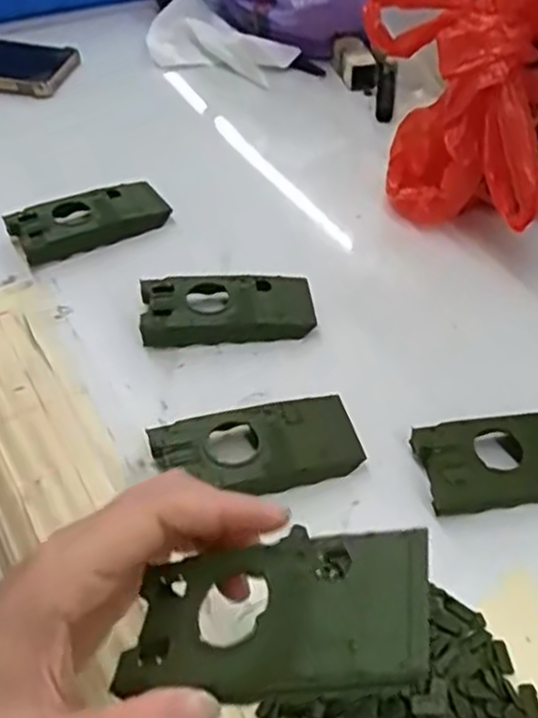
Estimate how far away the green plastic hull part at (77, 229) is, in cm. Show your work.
Endpoints: (18, 244), (162, 198)
Physical size ~ 10.6 cm
Size in the image = sqrt((162 - 18)**2 + (244 - 198)**2) = 151 px
Focal length ~ 730 px
Depth = focal length * physical size / size in the image = 730 * 10.6 / 151 = 51.2 cm
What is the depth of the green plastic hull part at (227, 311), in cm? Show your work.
Endpoints: (140, 315), (314, 307)
Physical size ~ 10.7 cm
Size in the image = sqrt((314 - 140)**2 + (315 - 307)**2) = 174 px
Depth = focal length * physical size / size in the image = 730 * 10.7 / 174 = 44.9 cm
